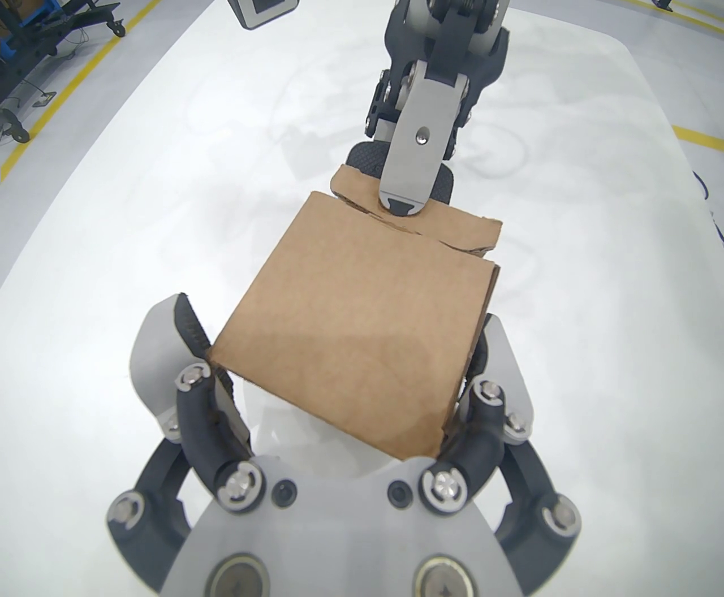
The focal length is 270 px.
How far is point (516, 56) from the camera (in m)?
0.291
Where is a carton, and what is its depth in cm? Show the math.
Pixel: (369, 294)
Edges: (319, 417), (393, 215)
Size in pixels = √((393 - 319)² + (417 - 215)²) = 215 px
Actual size ≈ 8.9 cm
Depth = focal length · actual size / size in pixels = 270 · 8.9 / 215 = 11.2 cm
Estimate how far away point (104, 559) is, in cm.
12.4
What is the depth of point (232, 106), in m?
0.254
